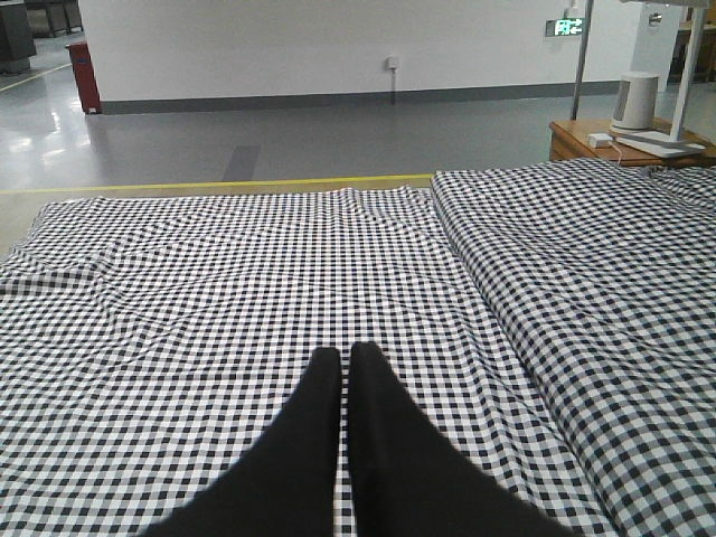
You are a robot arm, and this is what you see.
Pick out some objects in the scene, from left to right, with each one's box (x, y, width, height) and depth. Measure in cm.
1. checkered tablecloth: [0, 188, 614, 348], 88.4 cm
2. checkered tablecloth: [433, 160, 283, 377], 89.4 cm
3. wooden table: [549, 119, 167, 49], 189.5 cm
4. white cylindrical device: [612, 72, 47, 58], 183.2 cm

